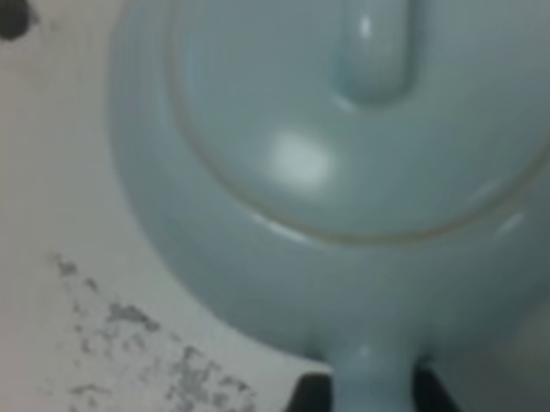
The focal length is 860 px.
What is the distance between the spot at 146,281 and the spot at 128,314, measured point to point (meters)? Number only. 0.007
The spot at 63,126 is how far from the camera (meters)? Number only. 0.178
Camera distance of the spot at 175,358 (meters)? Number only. 0.170
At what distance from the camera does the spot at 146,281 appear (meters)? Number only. 0.172
